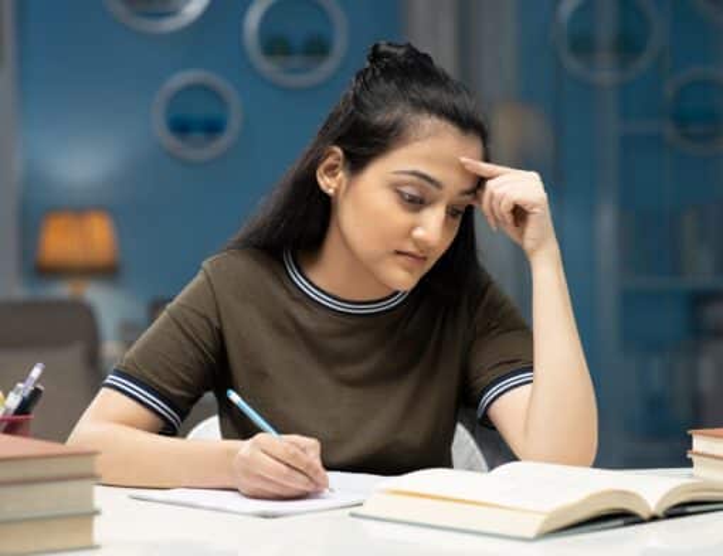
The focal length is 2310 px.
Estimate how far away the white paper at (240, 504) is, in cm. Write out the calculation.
Edge pixels: (138, 500), (383, 477)
Actual size ≈ 24.5 cm
Apparent size = √((383 - 138)² + (500 - 477)²) = 246 px
Distance = focal length · actual size / apparent size = 2310 · 24.5 / 246 = 230.1 cm
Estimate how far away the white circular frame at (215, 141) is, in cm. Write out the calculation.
Edge pixels: (197, 69), (197, 162)
Actual size ≈ 27.2 cm
Apparent size = 162 - 69 = 93 px
Distance = focal length · actual size / apparent size = 2310 · 27.2 / 93 = 675.6 cm
